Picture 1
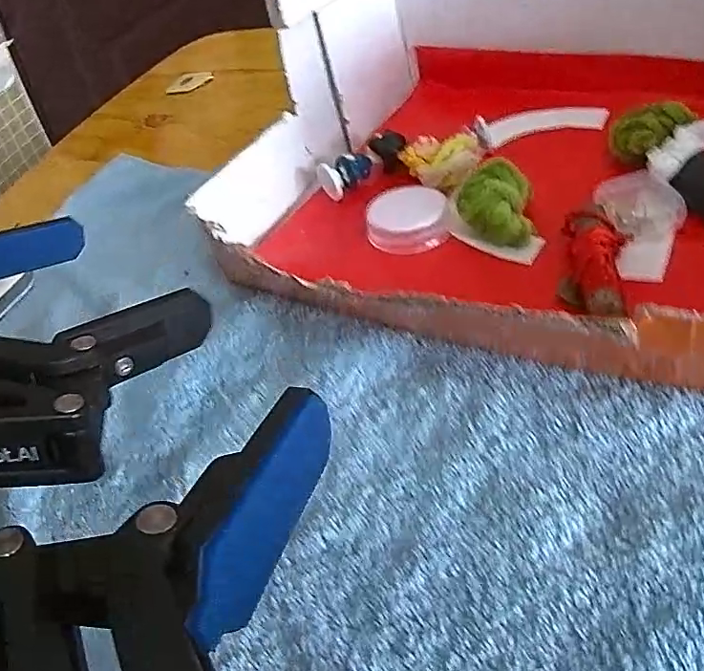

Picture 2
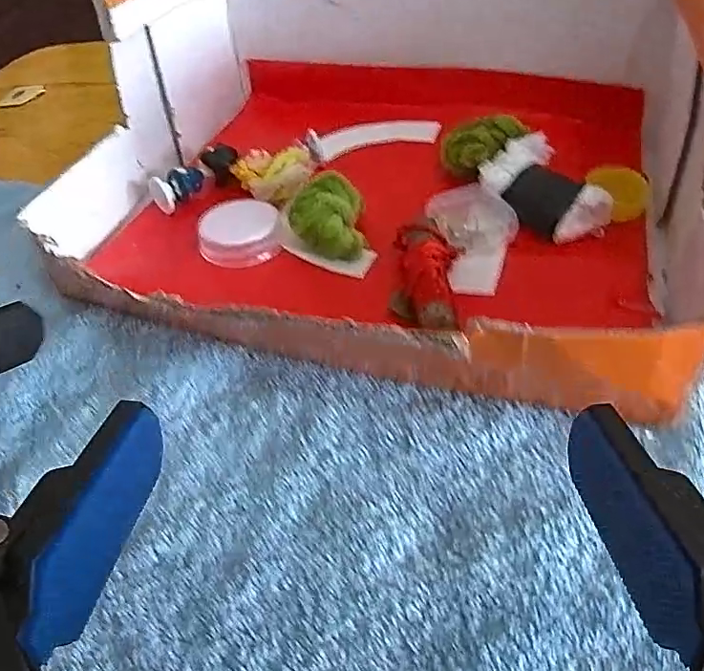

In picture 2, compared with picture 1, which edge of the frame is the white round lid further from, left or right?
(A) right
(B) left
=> (A)
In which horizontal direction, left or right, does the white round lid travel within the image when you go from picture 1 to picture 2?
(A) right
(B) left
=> (B)
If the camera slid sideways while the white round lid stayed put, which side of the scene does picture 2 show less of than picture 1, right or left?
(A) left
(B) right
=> (A)
